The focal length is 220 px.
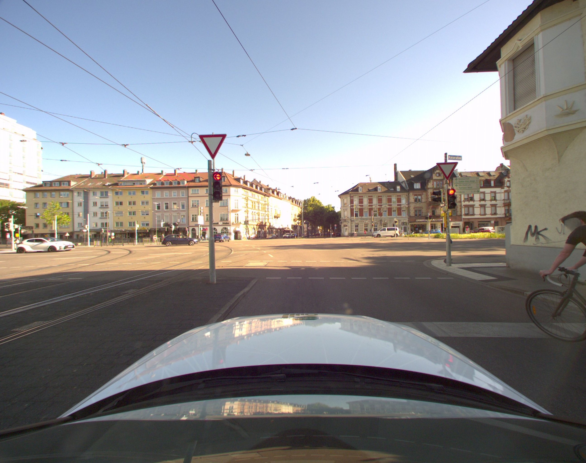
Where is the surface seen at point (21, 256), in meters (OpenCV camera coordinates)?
(-23.33, 2.18, 18.58)

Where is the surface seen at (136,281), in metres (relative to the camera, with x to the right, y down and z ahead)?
(-4.89, 1.53, 6.68)

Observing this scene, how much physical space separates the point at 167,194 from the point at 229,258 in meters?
56.6

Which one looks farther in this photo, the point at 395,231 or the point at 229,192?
the point at 229,192

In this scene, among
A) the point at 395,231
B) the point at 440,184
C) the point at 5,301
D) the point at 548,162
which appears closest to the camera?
the point at 5,301

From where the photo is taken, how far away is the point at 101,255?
16.2m

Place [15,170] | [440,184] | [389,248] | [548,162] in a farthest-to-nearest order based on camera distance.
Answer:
[15,170], [440,184], [389,248], [548,162]

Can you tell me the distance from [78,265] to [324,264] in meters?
11.9

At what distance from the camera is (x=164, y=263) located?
10924 millimetres

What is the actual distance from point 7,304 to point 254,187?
221 feet

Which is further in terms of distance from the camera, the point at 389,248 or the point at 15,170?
the point at 15,170

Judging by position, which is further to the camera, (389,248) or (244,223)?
(244,223)

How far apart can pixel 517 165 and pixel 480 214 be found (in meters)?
63.9

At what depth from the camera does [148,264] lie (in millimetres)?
10604

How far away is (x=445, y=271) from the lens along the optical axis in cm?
799

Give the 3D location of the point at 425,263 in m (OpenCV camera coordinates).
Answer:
(5.70, 1.48, 9.72)

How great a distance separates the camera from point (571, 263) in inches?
118

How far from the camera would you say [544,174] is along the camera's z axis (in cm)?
649

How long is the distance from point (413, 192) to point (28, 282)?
64.6m

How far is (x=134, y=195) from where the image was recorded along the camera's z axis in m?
58.6

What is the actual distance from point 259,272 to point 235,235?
55059mm

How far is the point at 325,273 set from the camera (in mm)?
7673

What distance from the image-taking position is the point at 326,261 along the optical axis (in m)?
10.9
